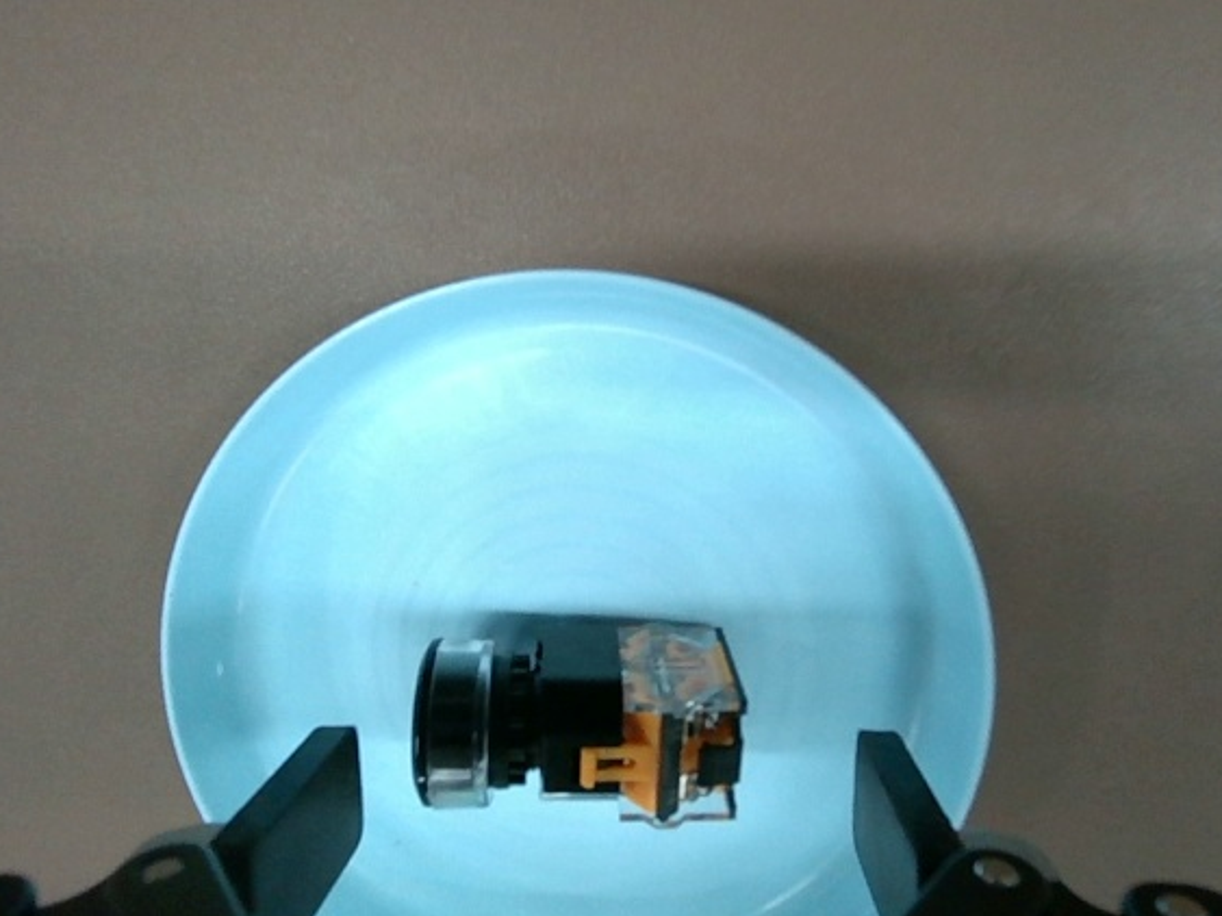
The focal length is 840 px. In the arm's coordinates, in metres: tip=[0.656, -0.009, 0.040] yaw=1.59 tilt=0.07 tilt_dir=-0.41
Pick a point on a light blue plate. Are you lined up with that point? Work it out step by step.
Light blue plate: pixel (569, 452)
Where the gripper would land: (609, 764)
Gap right in the image ≈ -0.010 m
Gap up in the image ≈ 0.059 m
Image right, in the arm's axes = (cos(yaw), sin(yaw)) = (cos(1.59), sin(1.59)) = (-0.019, 1.000)
Image up, in the arm's axes = (-sin(yaw), cos(yaw)) = (-1.000, -0.019)
Move = gap right * image right + gap up * image up = -0.010 * (-0.019, 1.000) + 0.059 * (-1.000, -0.019) = (-0.059, -0.011) m
Goal = tip + move = (0.656, -0.009) + (-0.059, -0.011) = (0.597, -0.020) m
Length of the move = sqrt((-0.059)^2 + (-0.011)^2) = 0.060 m
Lined up (within 0.02 m)? 0.060 >= 0.02, so no
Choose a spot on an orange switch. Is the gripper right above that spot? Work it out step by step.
Orange switch: pixel (591, 717)
Where the gripper would land: (609, 764)
Gap right in the image ≈ -0.003 m
Gap up in the image ≈ 0.010 m
Image right, in the arm's axes = (cos(yaw), sin(yaw)) = (cos(1.59), sin(1.59)) = (-0.019, 1.000)
Image up, in the arm's axes = (-sin(yaw), cos(yaw)) = (-1.000, -0.019)
Move = gap right * image right + gap up * image up = -0.003 * (-0.019, 1.000) + 0.010 * (-1.000, -0.019) = (-0.010, -0.003) m
Goal = tip + move = (0.656, -0.009) + (-0.010, -0.003) = (0.646, -0.012) m
Length of the move = sqrt((-0.010)^2 + (-0.003)^2) = 0.010 m
Lined up (within 0.02 m)? 0.010 < 0.02, so yes
